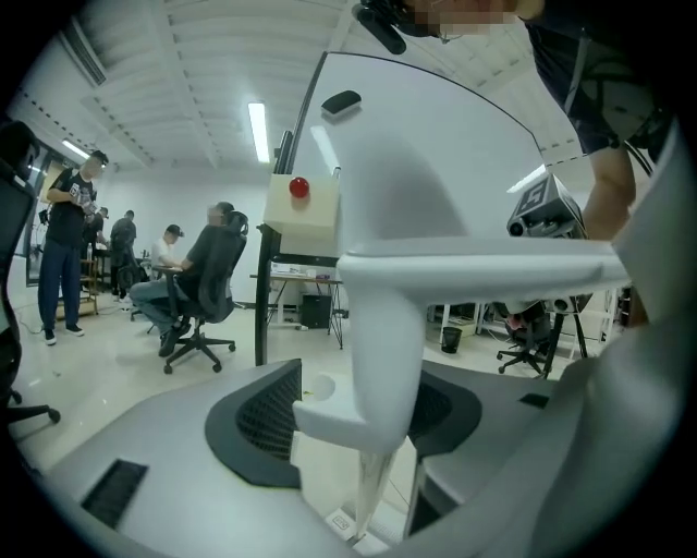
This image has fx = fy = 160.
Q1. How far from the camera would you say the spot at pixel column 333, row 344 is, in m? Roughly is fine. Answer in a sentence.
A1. The depth of the spot at pixel column 333, row 344 is 1.8 metres.

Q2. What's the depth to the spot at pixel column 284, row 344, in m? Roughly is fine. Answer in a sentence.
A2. Measured from the camera, the spot at pixel column 284, row 344 is 1.6 metres away.

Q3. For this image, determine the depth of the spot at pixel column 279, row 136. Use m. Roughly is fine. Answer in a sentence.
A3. From the lens, the spot at pixel column 279, row 136 is about 2.1 metres away.

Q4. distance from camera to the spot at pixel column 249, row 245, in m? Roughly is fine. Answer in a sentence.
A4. The range from the camera to the spot at pixel column 249, row 245 is 2.8 metres.

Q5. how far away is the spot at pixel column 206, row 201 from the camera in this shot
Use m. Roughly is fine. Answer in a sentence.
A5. In this image, the depth of the spot at pixel column 206, row 201 is roughly 2.5 metres.

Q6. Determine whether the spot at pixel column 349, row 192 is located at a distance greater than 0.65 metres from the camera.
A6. No

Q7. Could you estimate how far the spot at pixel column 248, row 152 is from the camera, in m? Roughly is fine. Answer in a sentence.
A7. The distance between the lens and the spot at pixel column 248, row 152 is 2.4 metres.

